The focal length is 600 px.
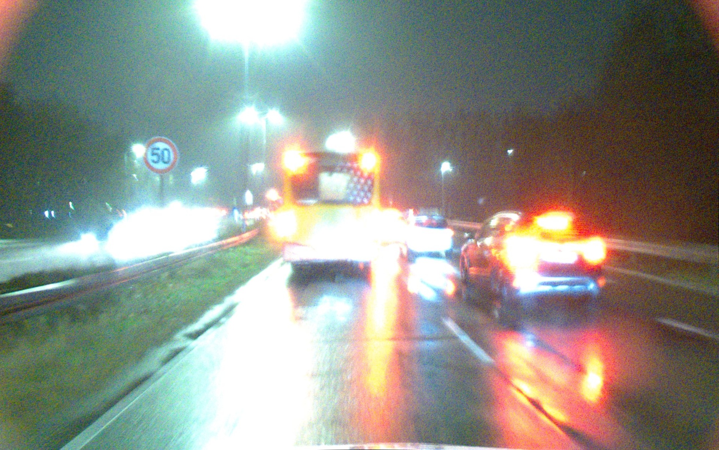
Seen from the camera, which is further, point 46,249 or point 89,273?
point 46,249

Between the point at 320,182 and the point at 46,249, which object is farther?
the point at 46,249

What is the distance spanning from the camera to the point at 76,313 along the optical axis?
25.2ft

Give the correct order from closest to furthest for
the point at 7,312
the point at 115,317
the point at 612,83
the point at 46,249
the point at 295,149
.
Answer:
the point at 7,312
the point at 115,317
the point at 295,149
the point at 612,83
the point at 46,249

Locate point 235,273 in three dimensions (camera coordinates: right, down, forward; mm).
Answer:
(-3440, 1309, 16057)

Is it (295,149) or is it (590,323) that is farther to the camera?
(295,149)

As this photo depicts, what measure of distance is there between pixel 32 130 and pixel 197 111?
3074 cm

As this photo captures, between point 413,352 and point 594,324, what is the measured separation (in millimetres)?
3150

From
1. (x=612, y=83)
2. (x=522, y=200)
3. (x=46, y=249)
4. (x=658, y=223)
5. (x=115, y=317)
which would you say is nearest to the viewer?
(x=115, y=317)

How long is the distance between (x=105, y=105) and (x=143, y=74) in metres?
0.95

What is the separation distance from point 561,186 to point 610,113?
786 centimetres

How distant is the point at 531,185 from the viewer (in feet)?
134

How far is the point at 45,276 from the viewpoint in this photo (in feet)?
24.9

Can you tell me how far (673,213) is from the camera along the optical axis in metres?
27.5

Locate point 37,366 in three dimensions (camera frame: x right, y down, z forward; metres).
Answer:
(-3.21, 1.35, 5.93)

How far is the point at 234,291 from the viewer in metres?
12.5

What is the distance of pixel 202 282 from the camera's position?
43.5 feet

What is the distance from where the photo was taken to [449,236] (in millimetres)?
21550

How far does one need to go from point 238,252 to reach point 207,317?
35.3 feet

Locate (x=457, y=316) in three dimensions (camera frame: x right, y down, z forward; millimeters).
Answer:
(1441, 1417, 9464)

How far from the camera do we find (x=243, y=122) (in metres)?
26.2

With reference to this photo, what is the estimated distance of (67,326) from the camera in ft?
23.5

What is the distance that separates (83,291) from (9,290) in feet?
2.77
